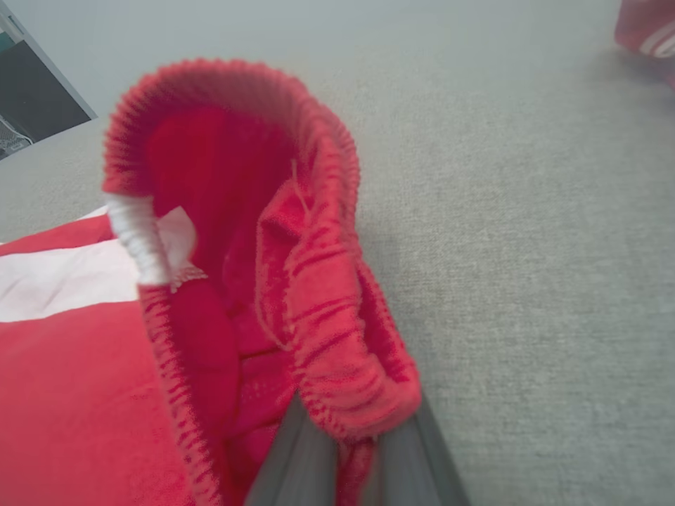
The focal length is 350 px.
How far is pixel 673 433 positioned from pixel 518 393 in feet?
0.11

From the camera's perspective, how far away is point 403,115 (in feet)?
0.61

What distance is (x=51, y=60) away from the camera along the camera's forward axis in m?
0.78

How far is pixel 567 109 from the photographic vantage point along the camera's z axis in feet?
0.50

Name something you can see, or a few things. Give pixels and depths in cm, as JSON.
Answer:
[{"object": "garment", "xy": [9, 400], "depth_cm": 12.7}]

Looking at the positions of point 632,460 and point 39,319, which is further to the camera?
point 39,319

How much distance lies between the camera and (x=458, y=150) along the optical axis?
155 mm

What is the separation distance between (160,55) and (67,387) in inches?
31.45

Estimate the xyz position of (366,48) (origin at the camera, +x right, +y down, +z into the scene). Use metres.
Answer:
(0.023, -0.158, 0.279)

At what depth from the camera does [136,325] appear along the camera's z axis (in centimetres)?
13.2

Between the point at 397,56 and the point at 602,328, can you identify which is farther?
the point at 397,56

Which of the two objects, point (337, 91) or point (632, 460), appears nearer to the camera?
point (632, 460)

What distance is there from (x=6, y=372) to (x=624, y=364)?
21.5cm

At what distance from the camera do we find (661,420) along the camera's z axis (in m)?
0.07

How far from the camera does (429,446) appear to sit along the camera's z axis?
0.06m

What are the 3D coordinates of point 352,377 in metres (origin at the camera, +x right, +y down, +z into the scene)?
(0.003, 0.024, 0.065)

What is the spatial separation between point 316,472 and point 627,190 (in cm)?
13.4

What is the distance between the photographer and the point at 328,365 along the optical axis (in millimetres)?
66
